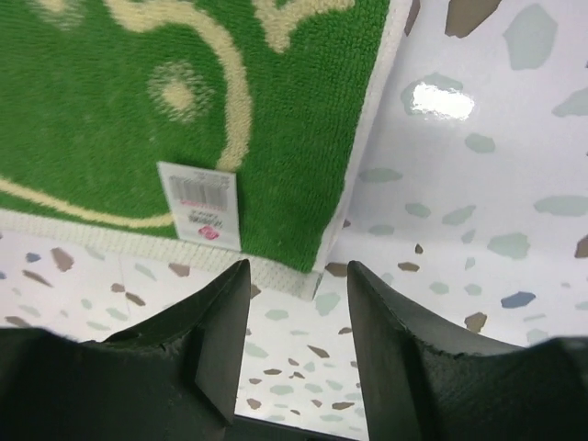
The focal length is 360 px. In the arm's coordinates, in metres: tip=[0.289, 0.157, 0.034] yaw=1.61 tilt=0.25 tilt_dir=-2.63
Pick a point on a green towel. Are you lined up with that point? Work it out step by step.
Green towel: at (245, 87)
Going straight down, the gripper lands at: (302, 245)
Offset right in the image ≈ -0.018 m
Offset up in the image ≈ 0.069 m
Image right, in the arm's axes = (cos(yaw), sin(yaw)) = (cos(1.61), sin(1.61)) = (-0.039, 0.999)
Image up, in the arm's axes = (-sin(yaw), cos(yaw)) = (-0.999, -0.039)
Move = offset right × image right + offset up × image up = -0.018 × (-0.039, 0.999) + 0.069 × (-0.999, -0.039) = (-0.068, -0.021) m
Target = tip + move = (0.289, 0.157) + (-0.068, -0.021) = (0.221, 0.136) m
Distance to move = √((-0.068)² + (-0.021)²) = 0.071 m
Lined up (within 0.02 m)? 0.071 ≥ 0.02, so no
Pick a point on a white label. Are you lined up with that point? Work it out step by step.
White label: at (200, 195)
Going straight down, the gripper lands at: (302, 245)
Offset right in the image ≈ -0.041 m
Offset up in the image ≈ 0.026 m
Image right, in the arm's axes = (cos(yaw), sin(yaw)) = (cos(1.61), sin(1.61)) = (-0.039, 0.999)
Image up, in the arm's axes = (-sin(yaw), cos(yaw)) = (-0.999, -0.039)
Move = offset right × image right + offset up × image up = -0.041 × (-0.039, 0.999) + 0.026 × (-0.999, -0.039) = (-0.024, -0.042) m
Target = tip + move = (0.289, 0.157) + (-0.024, -0.042) = (0.265, 0.115) m
Distance to move = √((-0.024)² + (-0.042)²) = 0.048 m
Lined up (within 0.02 m)? 0.048 ≥ 0.02, so no
